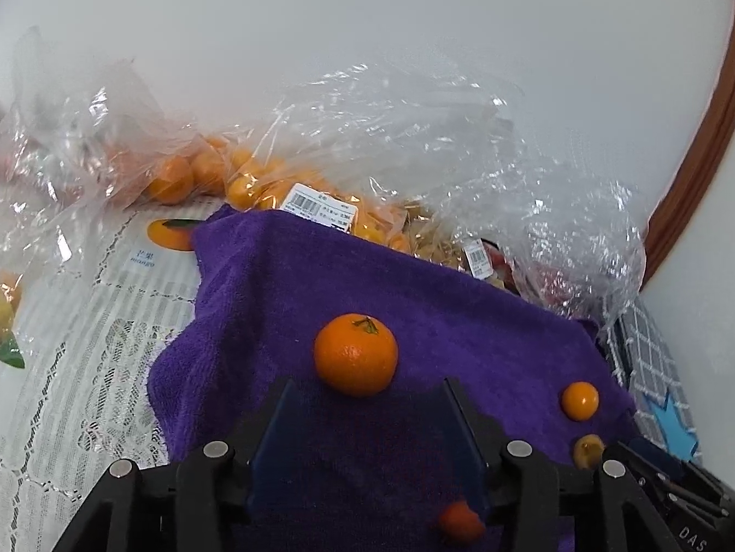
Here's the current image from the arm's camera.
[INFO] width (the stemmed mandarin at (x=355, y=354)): 0.042 m.
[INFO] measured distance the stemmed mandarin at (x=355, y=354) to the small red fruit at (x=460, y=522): 0.095 m.
